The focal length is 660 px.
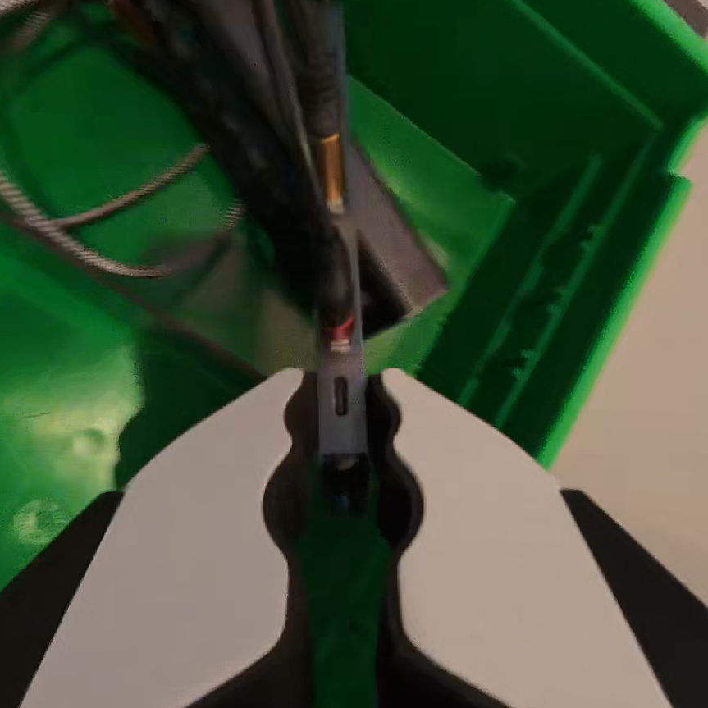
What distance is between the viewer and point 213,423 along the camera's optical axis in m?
0.11

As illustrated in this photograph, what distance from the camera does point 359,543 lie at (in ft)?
0.68

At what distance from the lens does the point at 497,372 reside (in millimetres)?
210

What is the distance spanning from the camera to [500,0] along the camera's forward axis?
0.21 metres

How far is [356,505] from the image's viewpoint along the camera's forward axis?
0.13 meters

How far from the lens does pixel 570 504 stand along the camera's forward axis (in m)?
0.09

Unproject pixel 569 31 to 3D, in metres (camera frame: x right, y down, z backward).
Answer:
(0.065, -0.094, -0.209)

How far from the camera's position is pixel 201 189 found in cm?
25.5

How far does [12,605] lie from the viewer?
7.5 centimetres

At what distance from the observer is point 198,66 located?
0.706 feet
